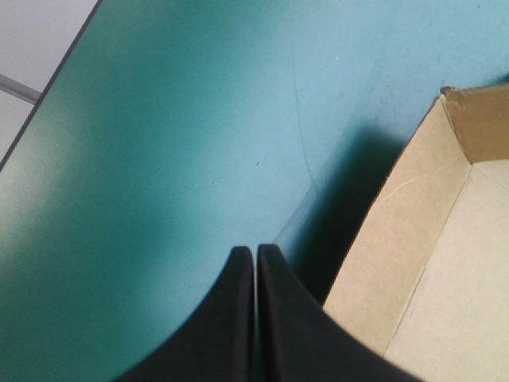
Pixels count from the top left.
How far is the box at (398, 255) beyond where the jaws currently end, along the gripper axis?

15.6 centimetres

Left or right: where is the box at (398, 255) relative to the jaws?

right

